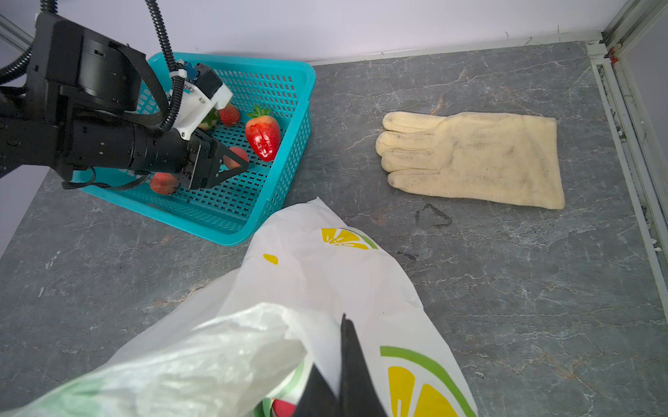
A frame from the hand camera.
Interpolating halfway from the beige glove toward the strawberry located at (263, 129), is the new point to the right or left of where you started?
left
If the image were flipped horizontally, which would be further left, the beige glove or the strawberry located at (263, 129)?
the beige glove
